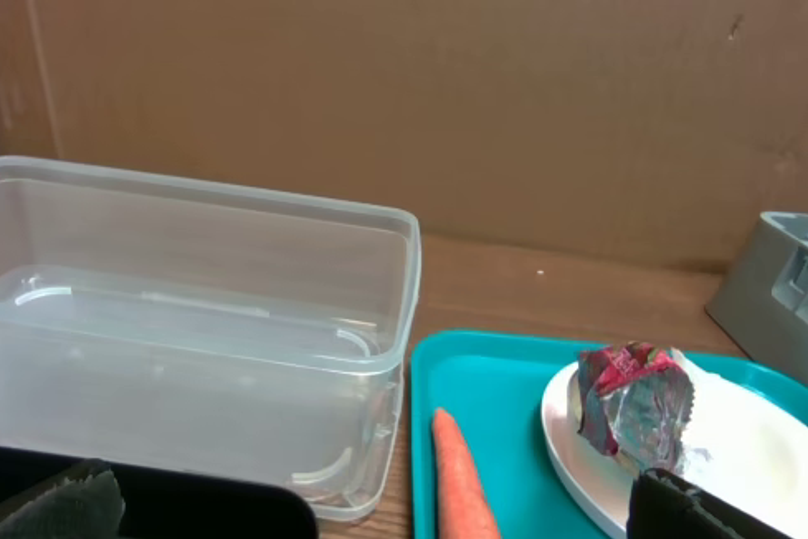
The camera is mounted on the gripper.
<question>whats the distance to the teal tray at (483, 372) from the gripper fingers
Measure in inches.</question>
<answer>12.2</answer>
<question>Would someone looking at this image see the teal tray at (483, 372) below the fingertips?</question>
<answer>no</answer>
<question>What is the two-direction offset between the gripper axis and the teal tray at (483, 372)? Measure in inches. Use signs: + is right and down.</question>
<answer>3.1, 5.9</answer>
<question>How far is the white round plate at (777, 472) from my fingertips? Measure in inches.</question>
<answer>12.9</answer>
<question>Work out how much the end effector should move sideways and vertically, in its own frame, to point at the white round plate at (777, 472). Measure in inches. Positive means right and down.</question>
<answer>9.3, 6.1</answer>
